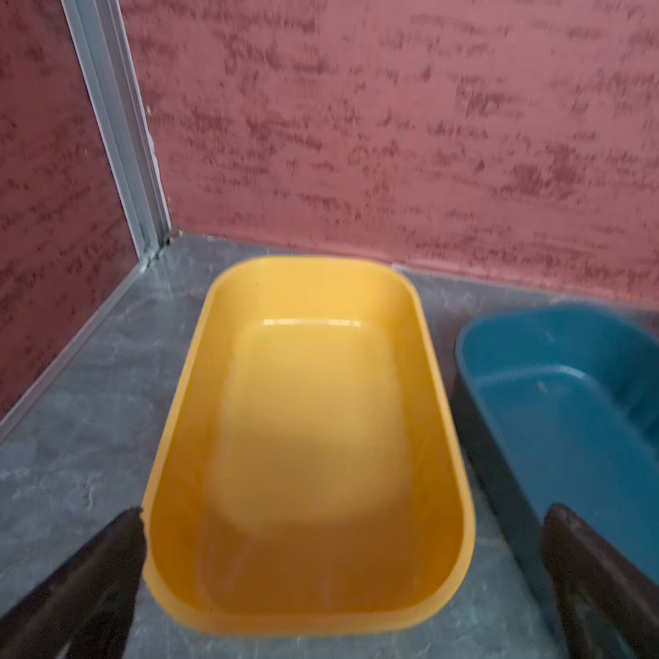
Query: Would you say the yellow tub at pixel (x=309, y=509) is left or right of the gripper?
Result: Left
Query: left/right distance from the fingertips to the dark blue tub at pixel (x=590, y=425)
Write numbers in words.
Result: Twenty centimetres right
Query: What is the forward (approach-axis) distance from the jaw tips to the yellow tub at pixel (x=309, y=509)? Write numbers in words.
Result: Eleven centimetres
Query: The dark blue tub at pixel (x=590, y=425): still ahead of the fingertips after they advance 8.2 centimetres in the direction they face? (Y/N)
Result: Y
